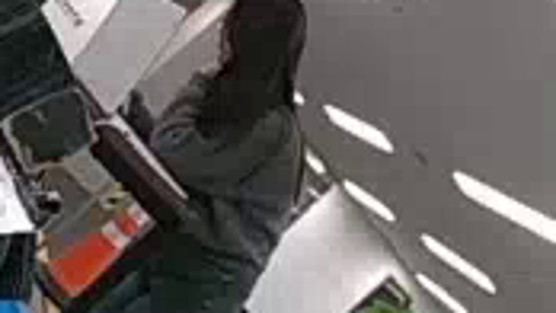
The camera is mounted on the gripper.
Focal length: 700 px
In three-dimensional space, how far apart are the spot at 250,11 and the spot at 241,202, in metres?

0.44 metres.

Along the viewing direction, how far away is the spot at 250,11, in metres?

1.61 metres.

Assess if the spot at 241,202 is at a larger distance from the camera than the spot at 468,52. (Y/N)

N.

